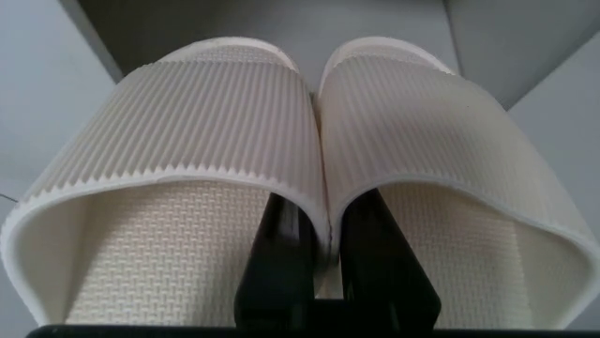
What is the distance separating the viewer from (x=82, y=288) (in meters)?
0.116

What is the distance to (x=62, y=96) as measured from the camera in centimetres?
21.8

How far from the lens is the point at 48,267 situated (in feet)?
0.349

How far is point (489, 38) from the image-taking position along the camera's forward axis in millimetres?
238

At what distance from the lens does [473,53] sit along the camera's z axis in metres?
0.263

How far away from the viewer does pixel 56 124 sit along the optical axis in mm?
249

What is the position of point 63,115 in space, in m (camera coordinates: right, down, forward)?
(-0.184, -0.042, 0.239)

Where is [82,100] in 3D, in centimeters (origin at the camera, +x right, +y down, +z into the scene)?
(-15.8, -4.9, 22.2)

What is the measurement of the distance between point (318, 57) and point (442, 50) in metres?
0.131

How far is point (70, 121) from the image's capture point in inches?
9.69

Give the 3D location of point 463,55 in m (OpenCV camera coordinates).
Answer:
(0.156, -0.106, 0.285)

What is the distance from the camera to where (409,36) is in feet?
1.051

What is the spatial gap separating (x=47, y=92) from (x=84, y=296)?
175 mm

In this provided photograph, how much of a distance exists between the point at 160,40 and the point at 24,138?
0.501ft

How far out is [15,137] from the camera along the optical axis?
0.269 metres
